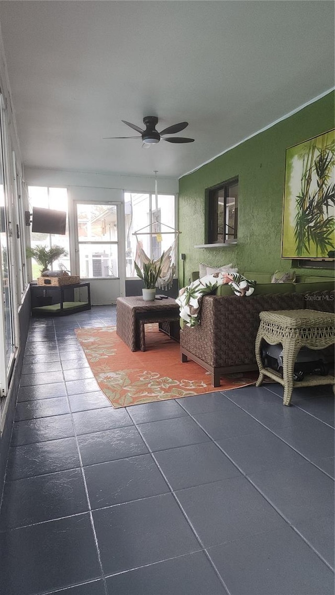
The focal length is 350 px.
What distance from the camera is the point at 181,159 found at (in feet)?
19.5

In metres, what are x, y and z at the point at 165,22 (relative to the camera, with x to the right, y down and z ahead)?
(-0.01, -1.91, 2.44)

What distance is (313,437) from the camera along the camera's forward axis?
1921mm

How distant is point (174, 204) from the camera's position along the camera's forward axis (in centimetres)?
750

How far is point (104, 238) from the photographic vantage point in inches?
281

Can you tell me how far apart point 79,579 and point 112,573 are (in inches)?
4.0

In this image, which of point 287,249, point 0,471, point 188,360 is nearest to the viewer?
point 0,471

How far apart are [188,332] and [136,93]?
2.41 meters

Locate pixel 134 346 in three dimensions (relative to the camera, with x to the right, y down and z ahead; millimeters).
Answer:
(-342, 512, 3689)

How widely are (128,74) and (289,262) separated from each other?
100.0 inches

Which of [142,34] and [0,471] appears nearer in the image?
[0,471]

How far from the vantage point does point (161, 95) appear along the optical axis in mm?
3535

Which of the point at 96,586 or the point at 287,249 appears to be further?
the point at 287,249

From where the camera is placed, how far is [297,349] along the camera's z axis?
2264 mm

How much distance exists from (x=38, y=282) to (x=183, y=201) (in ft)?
10.8

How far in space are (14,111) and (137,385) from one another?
3334mm

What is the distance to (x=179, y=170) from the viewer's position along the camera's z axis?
22.2 ft

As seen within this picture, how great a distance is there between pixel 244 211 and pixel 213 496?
416 cm

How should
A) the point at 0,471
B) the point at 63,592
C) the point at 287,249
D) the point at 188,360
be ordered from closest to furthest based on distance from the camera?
the point at 63,592 → the point at 0,471 → the point at 188,360 → the point at 287,249

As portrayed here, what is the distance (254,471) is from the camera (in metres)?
1.62

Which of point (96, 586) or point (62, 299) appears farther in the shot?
point (62, 299)

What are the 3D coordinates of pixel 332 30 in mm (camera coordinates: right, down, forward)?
(1187, -1930, 2541)

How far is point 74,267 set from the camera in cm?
699
